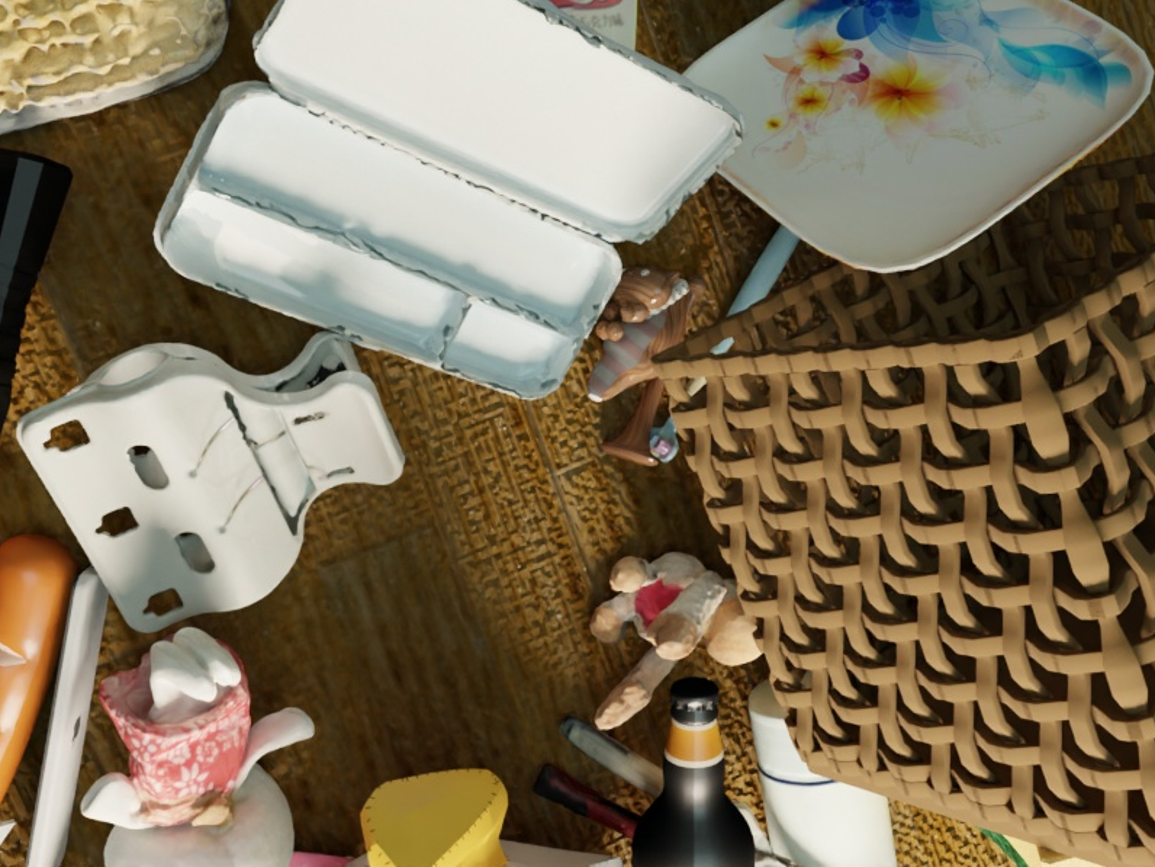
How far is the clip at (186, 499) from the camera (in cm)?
59.3
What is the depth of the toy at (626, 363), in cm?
66.5
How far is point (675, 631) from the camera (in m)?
0.639
